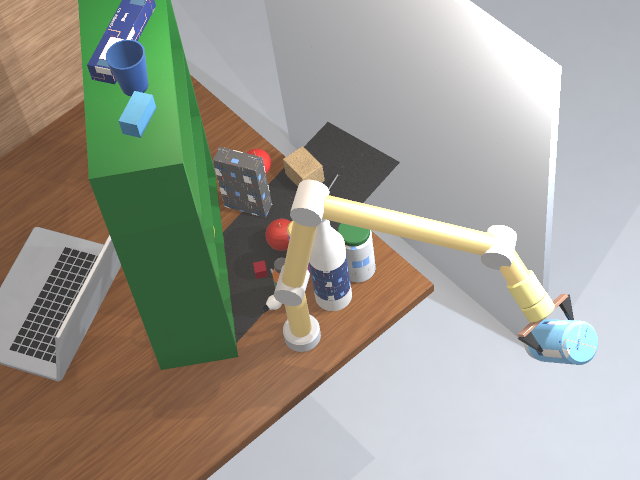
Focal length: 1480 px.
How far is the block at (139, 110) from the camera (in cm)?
250.0
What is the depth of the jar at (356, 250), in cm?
296.0
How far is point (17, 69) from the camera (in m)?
3.18
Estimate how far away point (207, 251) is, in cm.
265.2
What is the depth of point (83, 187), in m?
3.25
